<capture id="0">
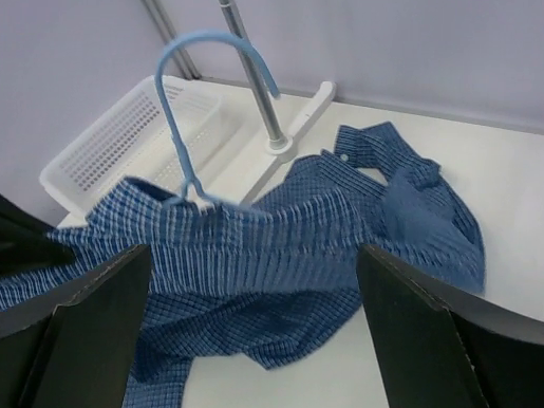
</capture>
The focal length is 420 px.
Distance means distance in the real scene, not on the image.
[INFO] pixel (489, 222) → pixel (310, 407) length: 352 millimetres
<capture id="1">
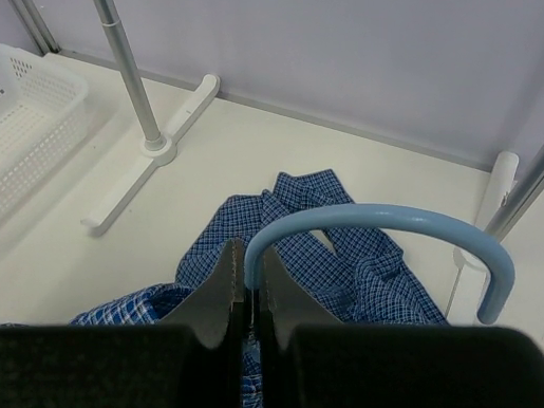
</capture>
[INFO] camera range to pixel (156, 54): 780 millimetres
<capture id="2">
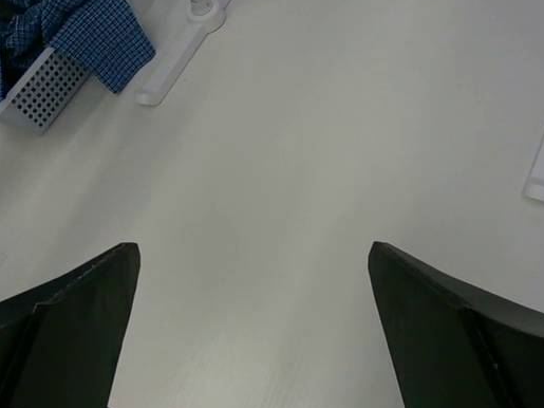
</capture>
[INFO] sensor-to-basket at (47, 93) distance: 597 millimetres
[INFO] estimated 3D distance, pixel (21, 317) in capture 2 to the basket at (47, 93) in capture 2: 618 millimetres
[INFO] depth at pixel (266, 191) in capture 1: 609 millimetres
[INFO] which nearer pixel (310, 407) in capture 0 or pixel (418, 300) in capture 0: pixel (418, 300) in capture 0
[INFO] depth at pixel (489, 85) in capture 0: 662 millimetres
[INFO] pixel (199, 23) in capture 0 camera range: 915 millimetres
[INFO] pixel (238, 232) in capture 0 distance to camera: 271 millimetres
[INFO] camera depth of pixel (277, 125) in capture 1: 725 millimetres
